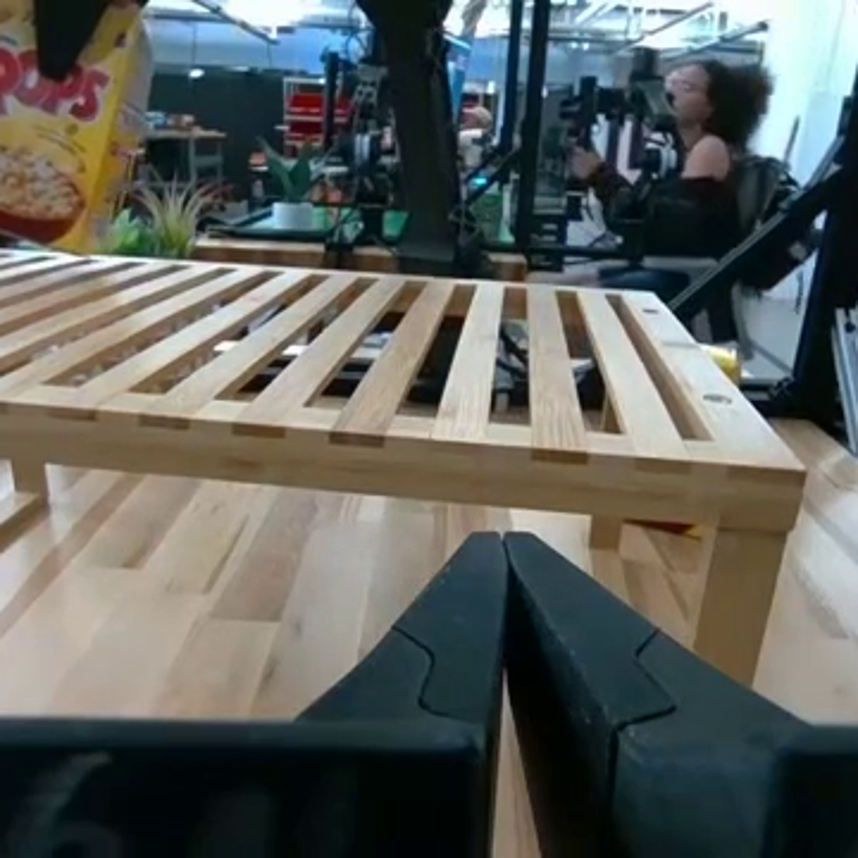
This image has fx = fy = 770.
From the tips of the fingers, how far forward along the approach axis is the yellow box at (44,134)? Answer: about 11.7 inches
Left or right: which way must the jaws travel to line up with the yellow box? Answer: left
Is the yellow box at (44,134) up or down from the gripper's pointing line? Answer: up
